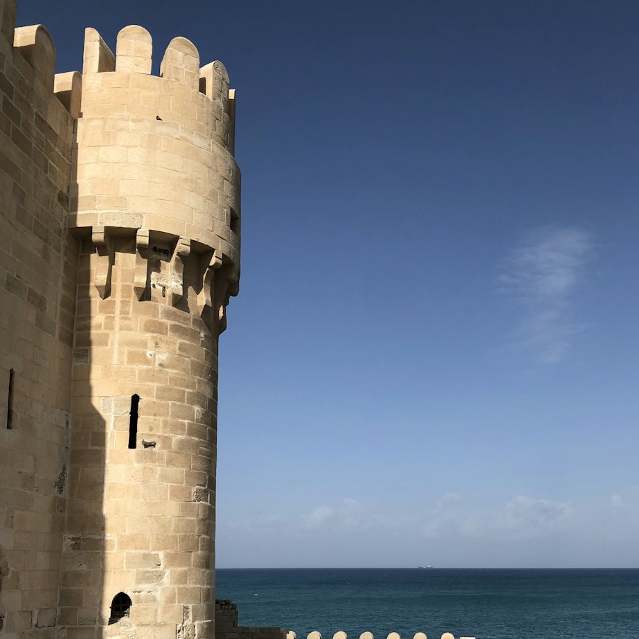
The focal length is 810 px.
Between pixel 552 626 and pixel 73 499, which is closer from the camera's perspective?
pixel 73 499

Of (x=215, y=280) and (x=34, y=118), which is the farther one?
(x=215, y=280)

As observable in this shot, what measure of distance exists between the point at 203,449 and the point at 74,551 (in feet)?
7.82

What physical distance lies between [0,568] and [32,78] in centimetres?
650

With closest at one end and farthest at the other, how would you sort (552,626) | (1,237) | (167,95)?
(1,237) → (167,95) → (552,626)

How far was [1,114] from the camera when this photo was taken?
10.3 metres

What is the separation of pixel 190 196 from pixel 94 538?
17.3 feet

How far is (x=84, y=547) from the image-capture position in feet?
36.2

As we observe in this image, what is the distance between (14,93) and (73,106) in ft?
6.01

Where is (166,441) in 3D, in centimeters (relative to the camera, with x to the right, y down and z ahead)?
(-223, 178, 1178)

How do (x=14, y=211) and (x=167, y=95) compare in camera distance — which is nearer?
(x=14, y=211)

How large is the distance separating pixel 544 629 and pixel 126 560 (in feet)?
201

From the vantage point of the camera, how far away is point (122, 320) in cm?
1187

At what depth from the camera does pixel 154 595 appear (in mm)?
11120

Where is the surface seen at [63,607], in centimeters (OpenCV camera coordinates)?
(-345, 387, 1083)

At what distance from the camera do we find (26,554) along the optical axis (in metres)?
10.2

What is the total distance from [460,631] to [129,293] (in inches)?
2413

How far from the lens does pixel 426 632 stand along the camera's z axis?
213 ft

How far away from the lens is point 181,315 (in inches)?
489

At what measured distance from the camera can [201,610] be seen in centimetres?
1176

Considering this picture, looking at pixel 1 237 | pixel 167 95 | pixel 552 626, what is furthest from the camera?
pixel 552 626

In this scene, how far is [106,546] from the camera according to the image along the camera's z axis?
11.0m

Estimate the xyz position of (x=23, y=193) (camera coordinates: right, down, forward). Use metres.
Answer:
(-3.93, -1.67, 10.75)
